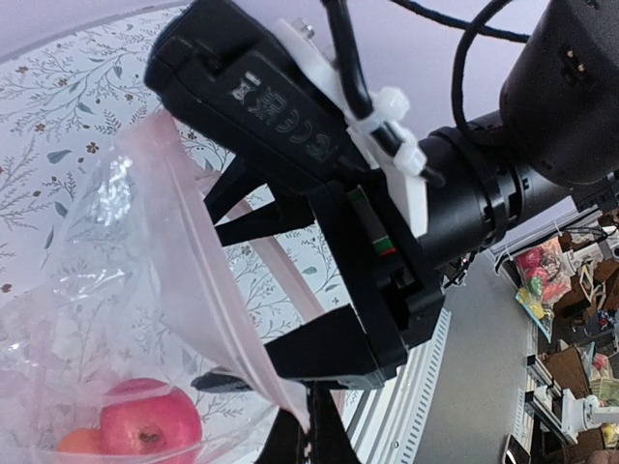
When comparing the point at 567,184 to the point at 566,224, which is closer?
the point at 567,184

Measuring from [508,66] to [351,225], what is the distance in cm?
67.8

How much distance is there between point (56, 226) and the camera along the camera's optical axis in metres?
0.282

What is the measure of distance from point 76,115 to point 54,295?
0.781 ft

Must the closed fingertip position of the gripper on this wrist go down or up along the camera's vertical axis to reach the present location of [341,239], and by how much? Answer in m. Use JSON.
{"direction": "up", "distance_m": 0.048}

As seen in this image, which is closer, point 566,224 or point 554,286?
point 566,224

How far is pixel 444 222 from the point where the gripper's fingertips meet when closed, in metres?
0.079

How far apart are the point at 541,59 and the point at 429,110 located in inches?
26.50

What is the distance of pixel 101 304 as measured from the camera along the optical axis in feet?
0.902

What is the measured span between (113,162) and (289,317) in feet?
0.945

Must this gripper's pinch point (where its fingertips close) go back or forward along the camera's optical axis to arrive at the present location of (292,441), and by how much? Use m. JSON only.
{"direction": "back", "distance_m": 0.031}

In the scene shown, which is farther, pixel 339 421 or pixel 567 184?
pixel 567 184

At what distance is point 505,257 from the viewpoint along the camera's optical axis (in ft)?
2.615

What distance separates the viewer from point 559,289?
0.768 meters

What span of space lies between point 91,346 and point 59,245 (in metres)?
0.112

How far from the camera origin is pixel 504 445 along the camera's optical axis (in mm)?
509

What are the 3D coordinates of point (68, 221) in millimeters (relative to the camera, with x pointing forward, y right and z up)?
(292, -257, 6)

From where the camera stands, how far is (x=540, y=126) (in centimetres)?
8.7

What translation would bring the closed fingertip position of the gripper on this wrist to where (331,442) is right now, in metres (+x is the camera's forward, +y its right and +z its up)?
(-0.032, 0.005, 0.005)

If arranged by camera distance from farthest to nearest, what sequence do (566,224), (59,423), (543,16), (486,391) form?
(566,224) → (486,391) → (59,423) → (543,16)

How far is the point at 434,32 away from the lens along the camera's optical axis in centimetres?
56.4

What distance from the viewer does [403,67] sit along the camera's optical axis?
0.641 meters

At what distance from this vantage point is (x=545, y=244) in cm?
77.3

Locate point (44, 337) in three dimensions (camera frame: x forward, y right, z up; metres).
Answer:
(0.228, -0.243, -0.102)

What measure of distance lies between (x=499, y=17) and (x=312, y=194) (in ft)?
2.186

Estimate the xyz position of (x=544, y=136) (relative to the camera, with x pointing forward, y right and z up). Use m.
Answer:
(0.087, 0.079, 0.030)

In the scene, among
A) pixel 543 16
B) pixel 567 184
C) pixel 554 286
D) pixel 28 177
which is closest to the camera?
pixel 543 16
